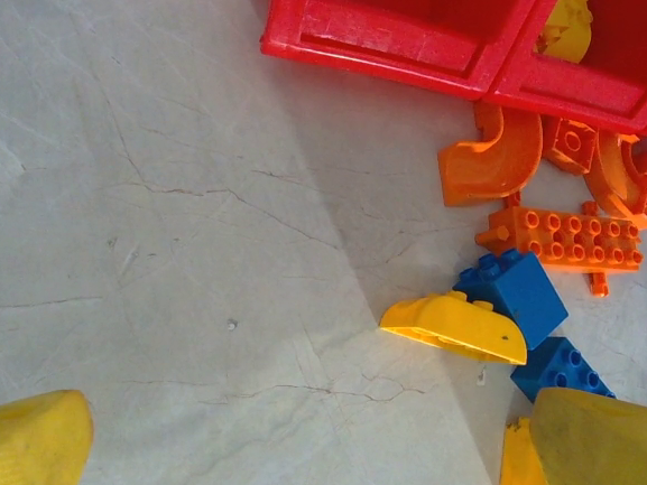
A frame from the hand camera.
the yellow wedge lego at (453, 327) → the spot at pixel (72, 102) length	191mm
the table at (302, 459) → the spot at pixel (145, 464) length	65mm
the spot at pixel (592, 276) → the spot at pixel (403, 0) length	203mm
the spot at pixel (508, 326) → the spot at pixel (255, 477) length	132mm
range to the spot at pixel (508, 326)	208mm
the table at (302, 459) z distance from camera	191mm
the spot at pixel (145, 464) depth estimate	167mm
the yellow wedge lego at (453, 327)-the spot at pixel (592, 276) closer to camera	The yellow wedge lego at (453, 327)
